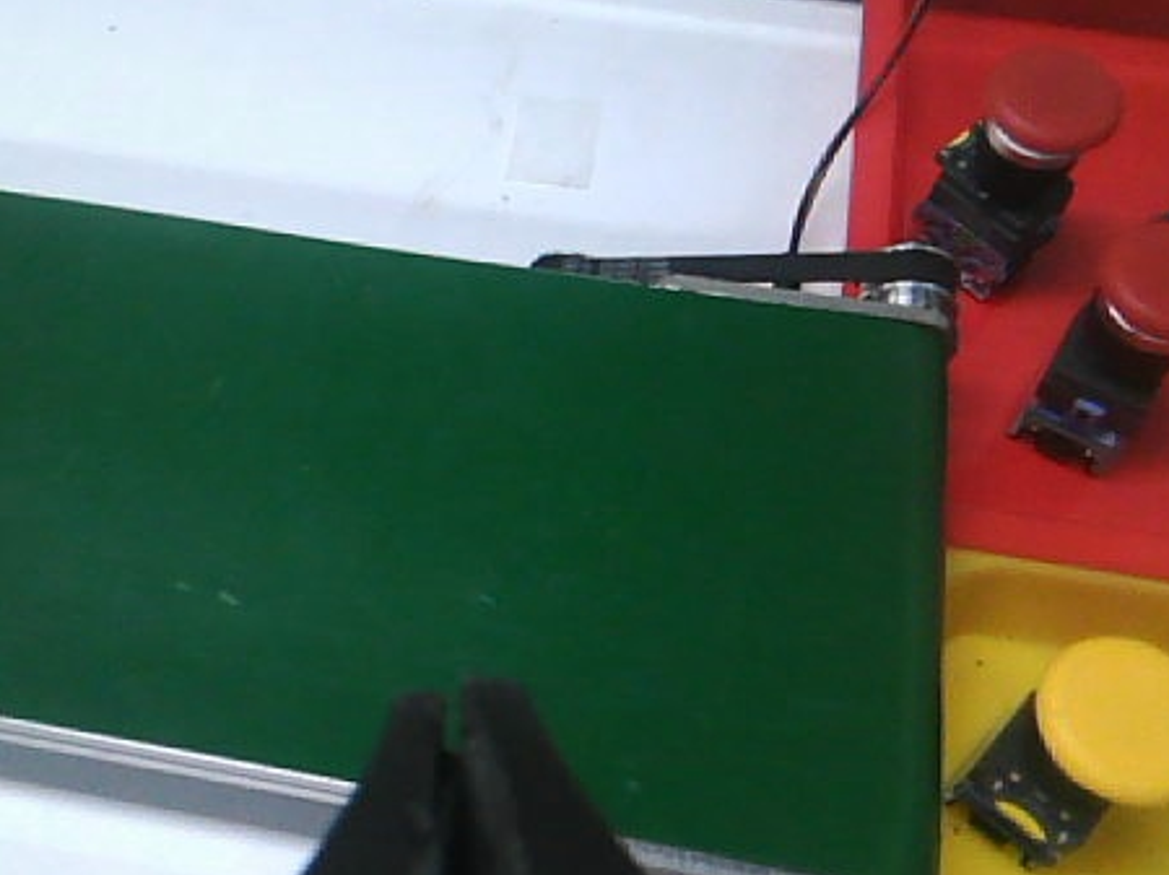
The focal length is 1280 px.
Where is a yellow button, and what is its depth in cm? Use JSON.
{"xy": [1126, 723], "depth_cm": 28.0}
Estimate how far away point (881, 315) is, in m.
0.34
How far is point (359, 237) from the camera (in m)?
0.45
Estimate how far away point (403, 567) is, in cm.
31.3
